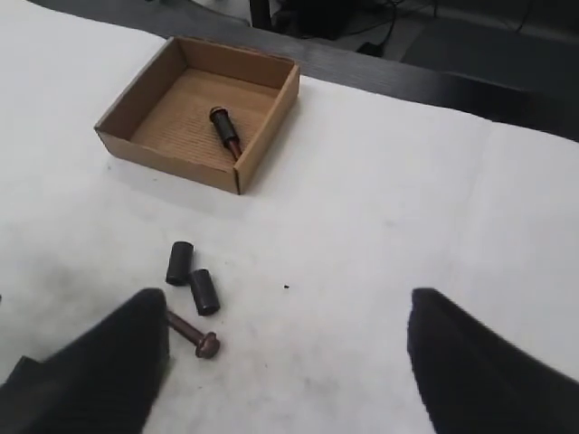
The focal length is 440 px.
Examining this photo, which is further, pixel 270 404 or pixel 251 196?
pixel 251 196

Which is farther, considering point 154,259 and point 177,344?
point 154,259

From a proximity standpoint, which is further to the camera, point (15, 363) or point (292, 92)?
point (292, 92)

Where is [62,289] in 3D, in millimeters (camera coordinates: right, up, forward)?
(-191, -78, 375)

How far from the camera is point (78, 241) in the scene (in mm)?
401

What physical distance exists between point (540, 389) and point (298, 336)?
0.283 metres

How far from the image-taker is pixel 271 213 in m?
0.408

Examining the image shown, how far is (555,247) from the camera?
14.70 inches

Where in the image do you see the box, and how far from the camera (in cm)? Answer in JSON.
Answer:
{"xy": [166, 155], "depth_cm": 40.9}

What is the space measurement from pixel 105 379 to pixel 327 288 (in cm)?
29.2

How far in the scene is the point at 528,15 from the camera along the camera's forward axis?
176.2cm

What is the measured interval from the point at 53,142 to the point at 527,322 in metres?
0.479

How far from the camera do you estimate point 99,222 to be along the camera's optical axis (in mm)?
412

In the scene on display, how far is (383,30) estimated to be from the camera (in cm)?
177.5

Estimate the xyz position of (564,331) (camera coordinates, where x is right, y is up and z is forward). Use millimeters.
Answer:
(206, -101, 334)

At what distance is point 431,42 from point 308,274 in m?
0.831

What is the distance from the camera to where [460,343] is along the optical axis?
0.295ft

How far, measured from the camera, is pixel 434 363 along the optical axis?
10.2 centimetres
